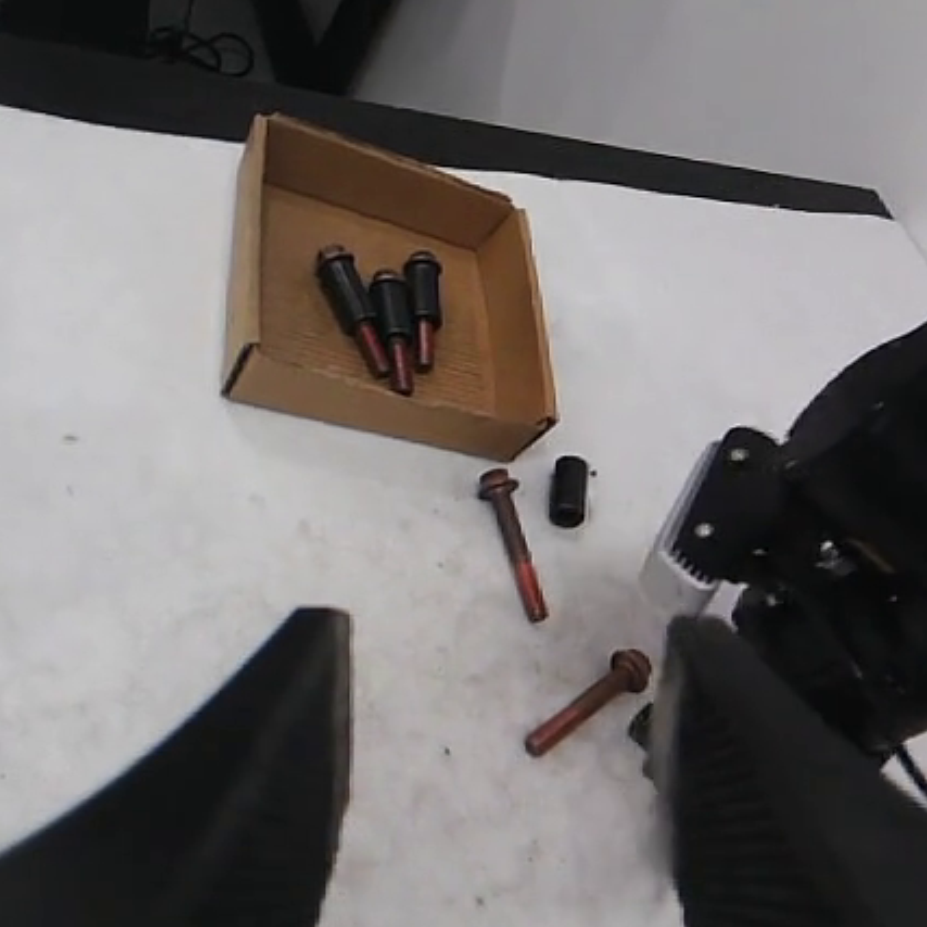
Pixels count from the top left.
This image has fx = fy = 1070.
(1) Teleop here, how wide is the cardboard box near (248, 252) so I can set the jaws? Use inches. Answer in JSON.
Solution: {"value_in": 6.3}
